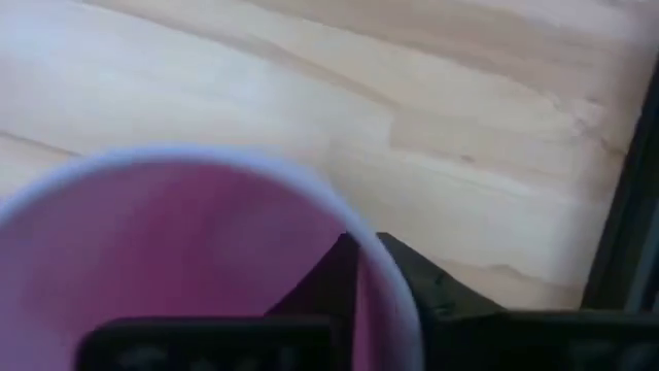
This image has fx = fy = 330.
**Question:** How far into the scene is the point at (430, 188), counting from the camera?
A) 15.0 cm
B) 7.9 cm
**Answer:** A

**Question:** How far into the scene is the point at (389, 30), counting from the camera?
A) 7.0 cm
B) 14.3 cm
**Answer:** B

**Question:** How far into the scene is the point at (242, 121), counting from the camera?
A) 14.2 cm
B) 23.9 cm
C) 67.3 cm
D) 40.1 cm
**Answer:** A

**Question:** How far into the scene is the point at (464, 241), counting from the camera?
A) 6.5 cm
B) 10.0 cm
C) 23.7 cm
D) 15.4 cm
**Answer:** D

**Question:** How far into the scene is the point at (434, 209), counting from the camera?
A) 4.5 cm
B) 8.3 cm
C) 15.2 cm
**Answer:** C

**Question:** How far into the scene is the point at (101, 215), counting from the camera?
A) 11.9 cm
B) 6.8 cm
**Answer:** A

